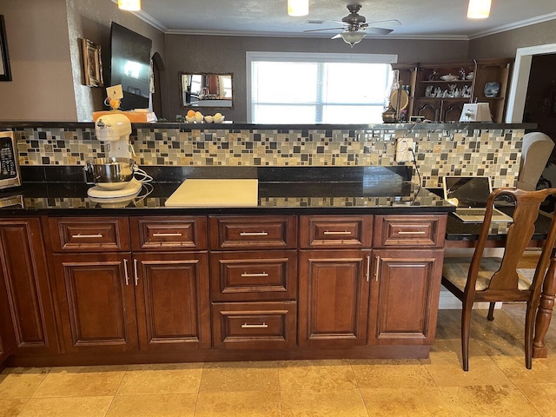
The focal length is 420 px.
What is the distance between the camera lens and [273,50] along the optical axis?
21.9 feet

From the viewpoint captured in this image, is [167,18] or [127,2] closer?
[127,2]

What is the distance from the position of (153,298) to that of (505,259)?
5.35ft

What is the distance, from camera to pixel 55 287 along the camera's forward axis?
1.89m

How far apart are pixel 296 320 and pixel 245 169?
33.9 inches

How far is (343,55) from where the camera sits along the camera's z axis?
6777 millimetres

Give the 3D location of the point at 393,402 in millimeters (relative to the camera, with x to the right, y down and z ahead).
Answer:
(507, 855, 1842)

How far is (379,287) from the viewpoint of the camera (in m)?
1.98

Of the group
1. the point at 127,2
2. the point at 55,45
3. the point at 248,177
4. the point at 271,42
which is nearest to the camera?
the point at 127,2

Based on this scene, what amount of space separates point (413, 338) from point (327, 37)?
569 cm

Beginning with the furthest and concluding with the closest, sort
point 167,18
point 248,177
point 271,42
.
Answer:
point 271,42 > point 167,18 > point 248,177

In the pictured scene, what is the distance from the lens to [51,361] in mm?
2051

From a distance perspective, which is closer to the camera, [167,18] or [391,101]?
[391,101]

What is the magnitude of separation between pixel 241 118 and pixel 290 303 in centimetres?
527

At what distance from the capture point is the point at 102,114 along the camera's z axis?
2.19m

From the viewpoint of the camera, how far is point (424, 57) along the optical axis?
22.4 ft

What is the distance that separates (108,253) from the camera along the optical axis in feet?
6.08

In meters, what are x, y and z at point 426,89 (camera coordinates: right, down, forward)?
(2.35, -1.88, 6.64)

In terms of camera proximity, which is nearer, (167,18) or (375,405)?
(375,405)

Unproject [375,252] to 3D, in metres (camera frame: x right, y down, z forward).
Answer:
(0.45, 0.20, 1.93)

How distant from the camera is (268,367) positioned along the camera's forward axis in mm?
2070

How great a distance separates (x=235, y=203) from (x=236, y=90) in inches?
205

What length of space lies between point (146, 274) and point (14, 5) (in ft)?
8.89
